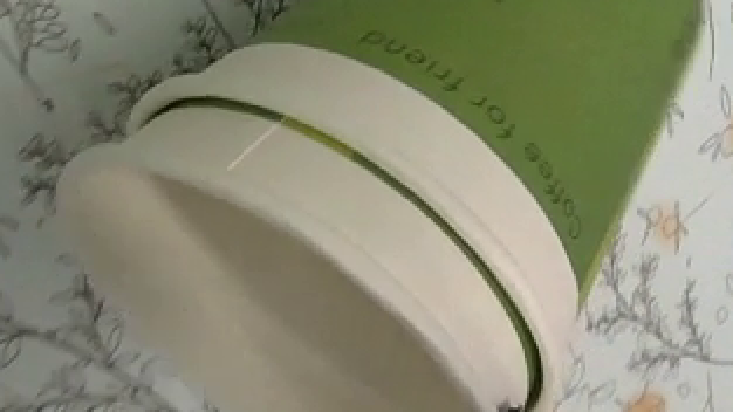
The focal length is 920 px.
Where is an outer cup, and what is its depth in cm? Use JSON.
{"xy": [357, 218], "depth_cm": 12.5}
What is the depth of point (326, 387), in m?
0.19
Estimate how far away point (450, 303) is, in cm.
12.9
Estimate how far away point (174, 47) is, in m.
0.19
